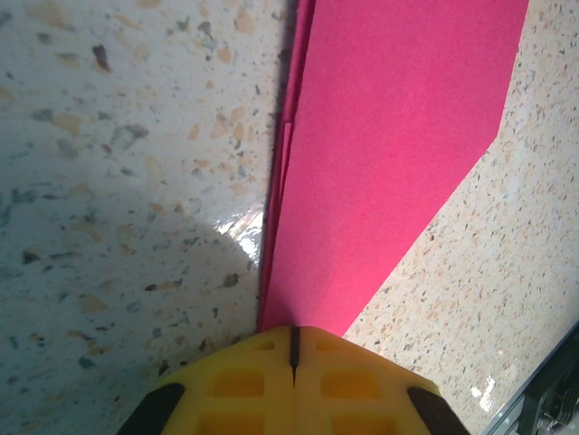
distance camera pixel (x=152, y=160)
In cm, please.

about 6.1 cm

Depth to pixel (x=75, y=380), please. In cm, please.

about 6.4 cm

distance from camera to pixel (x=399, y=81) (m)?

about 0.089 m

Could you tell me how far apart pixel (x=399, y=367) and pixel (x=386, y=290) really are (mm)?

about 47 mm

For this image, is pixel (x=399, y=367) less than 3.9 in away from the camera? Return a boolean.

true

